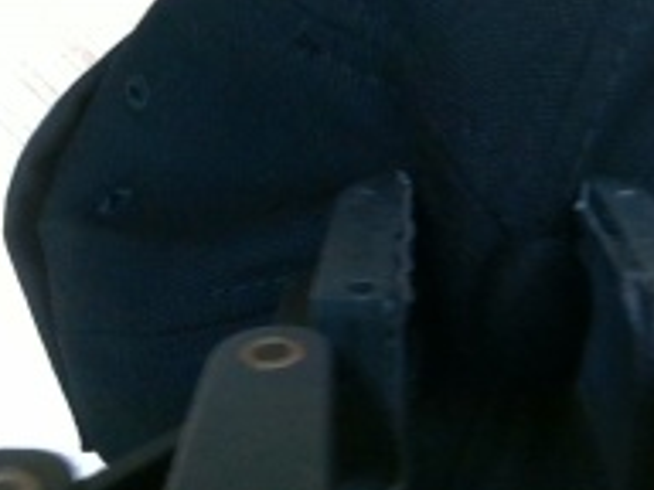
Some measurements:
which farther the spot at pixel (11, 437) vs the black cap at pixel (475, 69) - the spot at pixel (11, 437)
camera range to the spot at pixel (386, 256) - 0.084 meters
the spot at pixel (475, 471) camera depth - 0.103 meters
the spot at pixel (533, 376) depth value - 0.102 meters
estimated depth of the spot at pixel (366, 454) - 0.079 meters
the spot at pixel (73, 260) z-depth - 0.147 meters
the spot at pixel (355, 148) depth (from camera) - 0.121 meters
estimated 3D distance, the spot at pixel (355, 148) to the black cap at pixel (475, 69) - 0.024 meters
